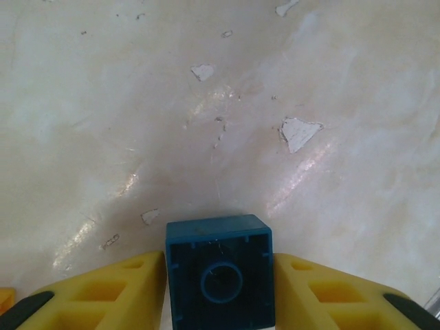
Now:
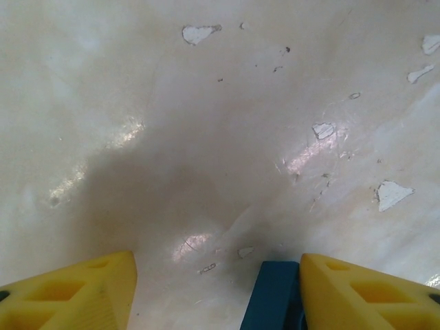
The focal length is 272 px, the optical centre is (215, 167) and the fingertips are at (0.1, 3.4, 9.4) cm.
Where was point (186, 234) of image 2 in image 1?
[78, 202]
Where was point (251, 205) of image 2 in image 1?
[144, 160]
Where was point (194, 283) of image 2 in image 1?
[99, 261]
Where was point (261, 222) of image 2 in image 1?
[160, 179]
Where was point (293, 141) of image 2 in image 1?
[174, 86]
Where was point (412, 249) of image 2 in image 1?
[342, 194]
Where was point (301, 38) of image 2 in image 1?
out of view
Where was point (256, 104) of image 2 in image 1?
[125, 52]
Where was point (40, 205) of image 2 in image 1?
out of view
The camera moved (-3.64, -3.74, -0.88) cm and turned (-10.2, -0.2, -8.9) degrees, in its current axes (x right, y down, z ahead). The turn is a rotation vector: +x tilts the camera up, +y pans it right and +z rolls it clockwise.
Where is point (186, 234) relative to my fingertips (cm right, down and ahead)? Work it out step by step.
Same point in image 1: (78, 202)
Lens distortion: small
With the camera's turn undone = (78, 202) rotated by (10.2, 0.2, 8.9) degrees = (79, 132)
Disparity in x = 79 − 186 = -107 px
Pixels from centre = 79 − 215 = -136 px
Depth = (focal length × move right − pixels from centre × move ahead) / disparity = (272 × (-3.64) − (-136) × (-0.88)) / (-107) = (-990.08 − 119.68) / (-107) = -1109.76 / (-107) = 10.4 cm
Right of the camera = (x − centre x) × depth / focal length = (186 − 215) × 10.4 / 272 = -1.1 cm
Down from the camera = (y − centre y) × depth / focal length = (234 − 167) × 10.4 / 272 = 2.6 cm
Offset = (right, down, depth) − fingertips = (-1.1, 2.6, 10.4) − (0.1, 3.4, 9.4) = (-1.2, -0.8, 1.0) cm
Between the fingers? maybe
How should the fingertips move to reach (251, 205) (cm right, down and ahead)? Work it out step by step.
Same point in image 1: (144, 160)
Lens distortion: small
With the camera's turn undone = (144, 160) rotated by (10.2, 0.2, 8.9) degrees = (149, 100)
Disparity in y = 100 − 205 = -105 px
Pixels from centre = 100 − 167 = -67 px
Depth = (focal length × move down − pixels from centre × move ahead) / disparity = (272 × (-3.74) − (-67) × (-0.88)) / (-105) = (-1017.28 − 58.96) / (-105) = -1076.24 / (-105) = 10.2 cm
Right of the camera = (x − centre x) × depth / focal length = (251 − 215) × 10.2 / 272 = 1.3 cm
Down from the camera = (y − centre y) × depth / focal length = (205 − 167) × 10.2 / 272 = 1.4 cm
Offset = (right, down, depth) − fingertips = (1.3, 1.4, 10.2) − (0.1, 3.4, 9.4) = (1.2, -2.0, 0.8) cm
Between the fingers? no
